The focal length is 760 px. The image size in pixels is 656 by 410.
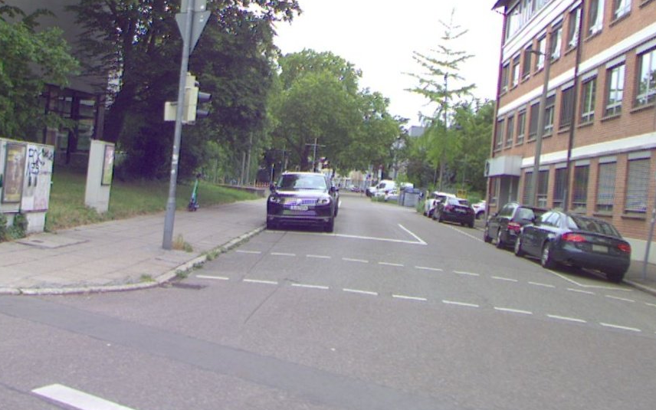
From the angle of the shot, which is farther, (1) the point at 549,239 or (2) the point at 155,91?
(2) the point at 155,91

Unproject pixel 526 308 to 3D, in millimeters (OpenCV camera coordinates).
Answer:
(2751, 1398, 11349)

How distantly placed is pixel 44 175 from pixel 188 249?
9.19 ft

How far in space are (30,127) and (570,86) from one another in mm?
24788

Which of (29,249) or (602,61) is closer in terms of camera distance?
(29,249)

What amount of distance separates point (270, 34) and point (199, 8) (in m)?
17.0

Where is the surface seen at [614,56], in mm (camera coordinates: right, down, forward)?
(10987, -5623, 31302)

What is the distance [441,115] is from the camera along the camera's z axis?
53.7m

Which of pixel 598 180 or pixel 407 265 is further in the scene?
pixel 598 180

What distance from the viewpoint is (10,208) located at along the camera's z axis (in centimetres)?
1109

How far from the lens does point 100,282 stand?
8728mm

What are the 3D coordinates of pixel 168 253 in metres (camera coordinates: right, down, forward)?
(-2.73, 0.79, 12.71)

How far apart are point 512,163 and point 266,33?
72.2ft

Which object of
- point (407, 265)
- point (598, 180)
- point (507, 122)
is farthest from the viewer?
point (507, 122)

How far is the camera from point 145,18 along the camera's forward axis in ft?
95.2

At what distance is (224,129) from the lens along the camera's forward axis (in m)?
28.0

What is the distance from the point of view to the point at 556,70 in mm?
40222

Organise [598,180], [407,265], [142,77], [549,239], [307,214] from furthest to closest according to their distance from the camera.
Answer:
[598,180] > [142,77] > [307,214] > [549,239] > [407,265]

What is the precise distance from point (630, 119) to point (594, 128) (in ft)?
13.4

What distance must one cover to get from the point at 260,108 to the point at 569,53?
55.6 ft

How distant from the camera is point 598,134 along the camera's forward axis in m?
32.6

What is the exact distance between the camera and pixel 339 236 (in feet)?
69.5

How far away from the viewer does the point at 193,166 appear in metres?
40.3
